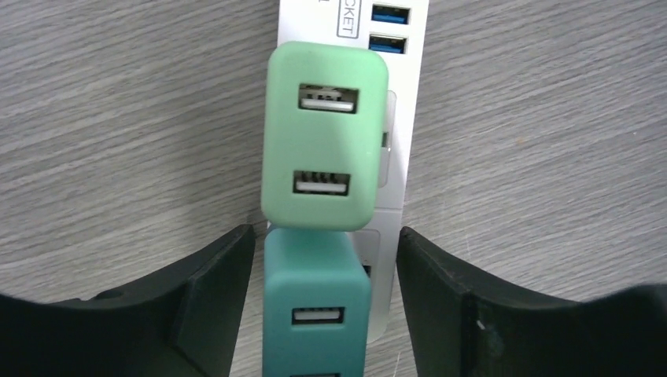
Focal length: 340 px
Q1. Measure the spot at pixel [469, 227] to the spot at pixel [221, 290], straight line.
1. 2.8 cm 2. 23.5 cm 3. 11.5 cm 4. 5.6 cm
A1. 3. 11.5 cm

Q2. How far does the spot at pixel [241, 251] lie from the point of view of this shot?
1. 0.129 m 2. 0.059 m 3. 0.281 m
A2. 1. 0.129 m

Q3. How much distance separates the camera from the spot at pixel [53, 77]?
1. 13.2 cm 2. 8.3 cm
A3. 1. 13.2 cm

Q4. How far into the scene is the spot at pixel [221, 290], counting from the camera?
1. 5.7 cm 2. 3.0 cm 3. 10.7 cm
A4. 3. 10.7 cm

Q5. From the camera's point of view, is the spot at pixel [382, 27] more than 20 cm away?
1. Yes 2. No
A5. 2. No

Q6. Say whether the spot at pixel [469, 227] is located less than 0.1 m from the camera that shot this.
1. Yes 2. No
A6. 2. No

